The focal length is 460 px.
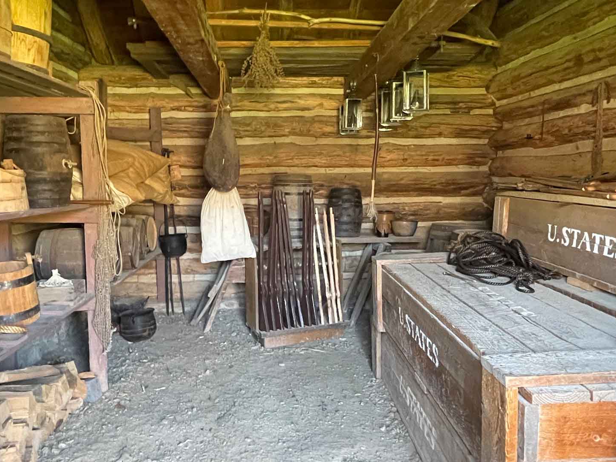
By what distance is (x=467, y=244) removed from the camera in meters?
2.90

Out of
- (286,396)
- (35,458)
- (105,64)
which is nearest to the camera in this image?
(35,458)

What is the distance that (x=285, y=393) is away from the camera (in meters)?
3.12

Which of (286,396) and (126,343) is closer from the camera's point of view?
(286,396)

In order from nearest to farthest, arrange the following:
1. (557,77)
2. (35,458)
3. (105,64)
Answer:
(35,458) < (557,77) < (105,64)

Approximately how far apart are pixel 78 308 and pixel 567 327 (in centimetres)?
259

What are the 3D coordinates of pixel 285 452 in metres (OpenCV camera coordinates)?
(-0.12, 1.19, 2.47)

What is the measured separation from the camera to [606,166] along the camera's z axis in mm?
3255

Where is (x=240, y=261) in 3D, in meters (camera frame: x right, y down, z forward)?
(-0.67, 0.30, 4.49)

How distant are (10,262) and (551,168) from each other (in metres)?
3.95

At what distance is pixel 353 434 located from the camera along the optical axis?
264 centimetres

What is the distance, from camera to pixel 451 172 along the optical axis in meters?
4.95

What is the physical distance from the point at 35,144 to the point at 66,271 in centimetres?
88

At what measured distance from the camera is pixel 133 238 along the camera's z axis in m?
3.61

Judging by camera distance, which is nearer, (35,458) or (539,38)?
(35,458)

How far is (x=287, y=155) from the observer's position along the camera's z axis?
4747 mm

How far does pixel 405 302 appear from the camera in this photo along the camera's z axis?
2537mm

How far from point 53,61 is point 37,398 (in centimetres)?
284

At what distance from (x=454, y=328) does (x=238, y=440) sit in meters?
1.46

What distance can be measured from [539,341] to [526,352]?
15 cm

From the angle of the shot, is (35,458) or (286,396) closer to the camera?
(35,458)

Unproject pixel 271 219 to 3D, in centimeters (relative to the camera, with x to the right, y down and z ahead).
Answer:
(-33, -10, 418)

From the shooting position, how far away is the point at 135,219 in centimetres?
387
